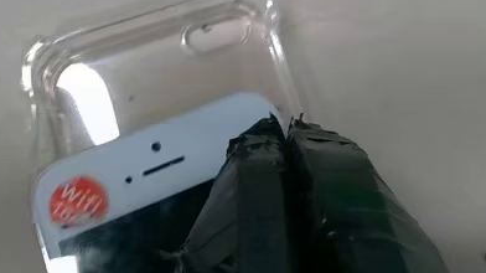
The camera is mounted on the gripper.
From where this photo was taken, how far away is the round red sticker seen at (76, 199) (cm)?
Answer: Roughly 9.6 centimetres from the viewpoint.
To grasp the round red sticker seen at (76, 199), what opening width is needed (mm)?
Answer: Maybe 11 millimetres.
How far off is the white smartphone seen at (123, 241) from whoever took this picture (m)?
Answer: It's 0.094 metres away.
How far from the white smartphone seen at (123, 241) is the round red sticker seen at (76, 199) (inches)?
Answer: Around 0.5 inches, point to point.
